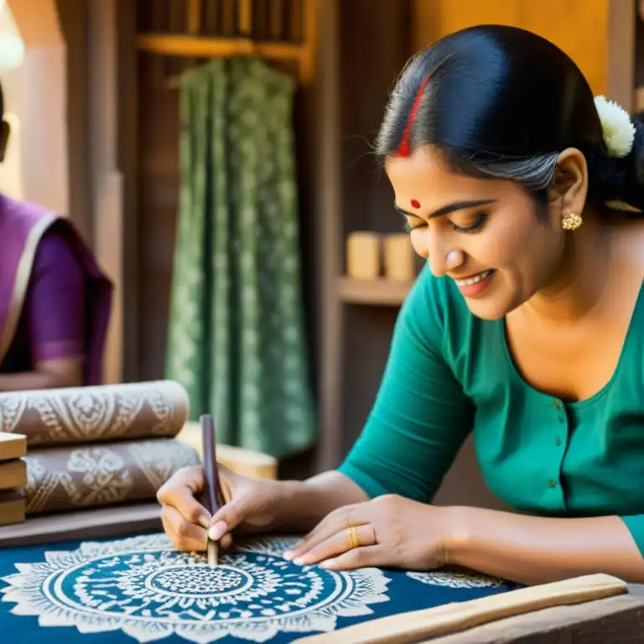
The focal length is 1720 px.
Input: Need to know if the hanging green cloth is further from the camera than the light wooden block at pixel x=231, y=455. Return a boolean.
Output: true
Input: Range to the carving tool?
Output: 1.60 m
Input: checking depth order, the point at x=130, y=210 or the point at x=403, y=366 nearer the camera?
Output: the point at x=403, y=366
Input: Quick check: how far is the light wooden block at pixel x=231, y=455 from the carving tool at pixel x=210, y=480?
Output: 0.49 m
